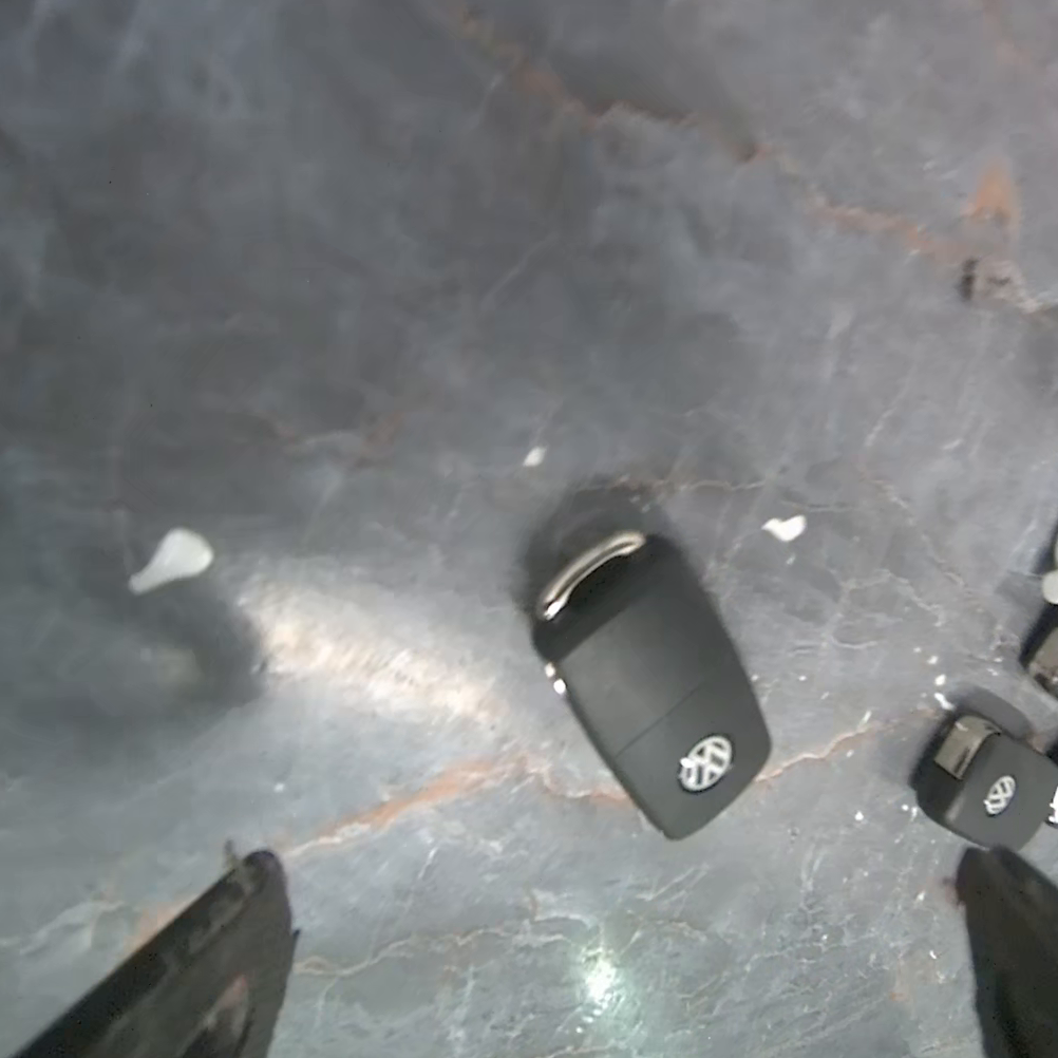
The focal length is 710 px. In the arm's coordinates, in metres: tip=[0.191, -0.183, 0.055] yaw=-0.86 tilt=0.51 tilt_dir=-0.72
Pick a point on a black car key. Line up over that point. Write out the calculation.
Black car key: at (634, 644)
Where the gripper would land: (497, 672)
Gap right in the picture ≈ 0.020 m
Gap up in the picture ≈ 0.008 m
Picture right, in the arm's axes = (cos(yaw), sin(yaw)) = (cos(-0.86), sin(-0.86)) = (0.652, -0.758)
Picture up, in the arm's axes = (-sin(yaw), cos(yaw)) = (0.758, 0.652)
Move = gap right × picture right + gap up × picture up = 0.020 × (0.652, -0.758) + 0.008 × (0.758, 0.652) = (0.019, -0.010) m
New position = tip + move = (0.191, -0.183) + (0.019, -0.010) = (0.210, -0.193) m
Length of the move = √(0.019² + (-0.010)²) = 0.021 m
Already lined up (within 0.02 m)? 0.021 ≥ 0.02, so no
